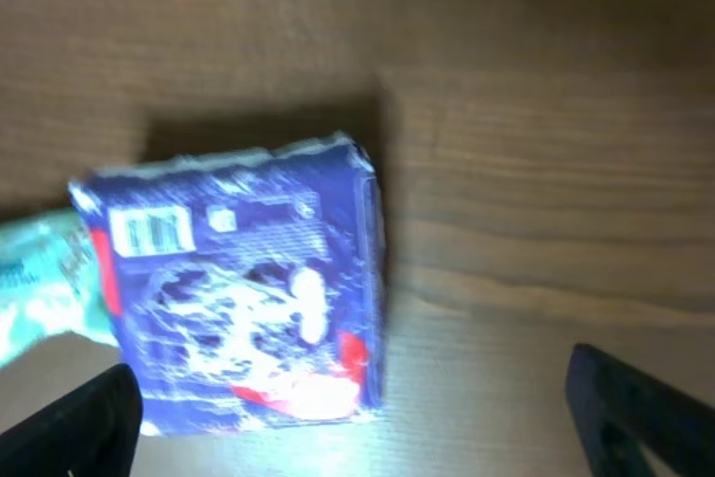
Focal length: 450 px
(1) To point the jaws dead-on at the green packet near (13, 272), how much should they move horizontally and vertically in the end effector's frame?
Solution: 6.4 inches to the left / 1.5 inches down
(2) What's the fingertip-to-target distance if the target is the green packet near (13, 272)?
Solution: 8.0 inches
